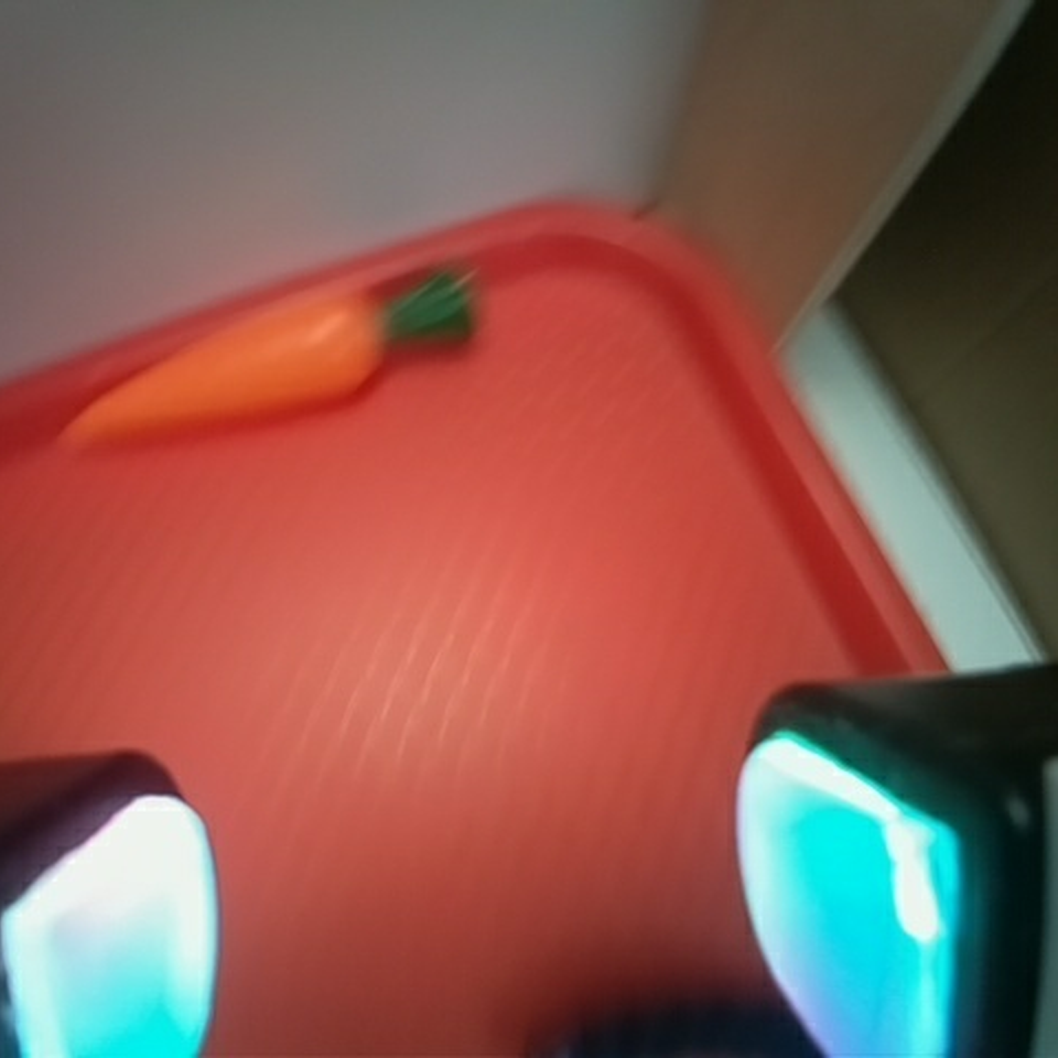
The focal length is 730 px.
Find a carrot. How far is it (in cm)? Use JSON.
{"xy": [287, 358], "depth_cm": 19.3}
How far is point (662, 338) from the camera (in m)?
0.216
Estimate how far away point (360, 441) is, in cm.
20.1
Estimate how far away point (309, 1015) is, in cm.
15.5
